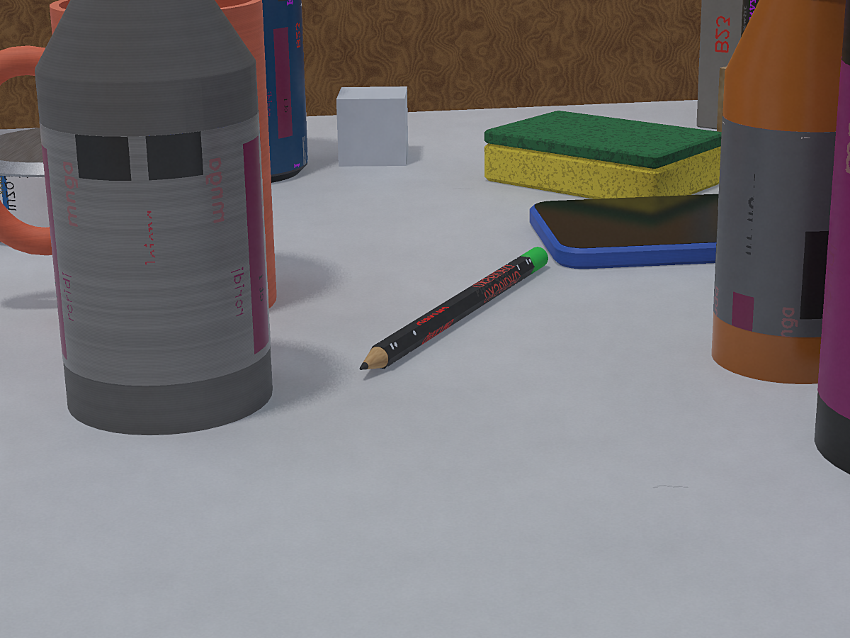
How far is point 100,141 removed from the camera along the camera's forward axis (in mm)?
402

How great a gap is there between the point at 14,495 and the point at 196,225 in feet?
0.28

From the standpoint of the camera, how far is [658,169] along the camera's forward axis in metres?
0.65

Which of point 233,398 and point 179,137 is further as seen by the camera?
point 233,398

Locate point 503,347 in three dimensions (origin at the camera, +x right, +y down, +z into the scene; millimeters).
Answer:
(26, 9, 493)

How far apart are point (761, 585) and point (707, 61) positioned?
1.685ft

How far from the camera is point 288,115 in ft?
2.33

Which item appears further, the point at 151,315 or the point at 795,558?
the point at 151,315

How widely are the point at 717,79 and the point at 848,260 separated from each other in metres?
0.44

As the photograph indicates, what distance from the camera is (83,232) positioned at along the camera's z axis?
1.357 ft

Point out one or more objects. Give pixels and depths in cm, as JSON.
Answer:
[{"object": "sponge", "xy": [602, 156], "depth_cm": 66.5}]

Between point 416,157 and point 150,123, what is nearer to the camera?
point 150,123

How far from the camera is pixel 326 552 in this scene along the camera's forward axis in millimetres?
359

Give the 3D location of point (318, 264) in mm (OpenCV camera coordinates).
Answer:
(-41, -21, 587)

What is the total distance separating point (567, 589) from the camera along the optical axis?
0.34m

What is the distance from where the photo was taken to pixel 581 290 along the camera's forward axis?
0.55 metres

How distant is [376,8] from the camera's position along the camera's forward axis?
1128mm

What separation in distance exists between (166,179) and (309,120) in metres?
0.46
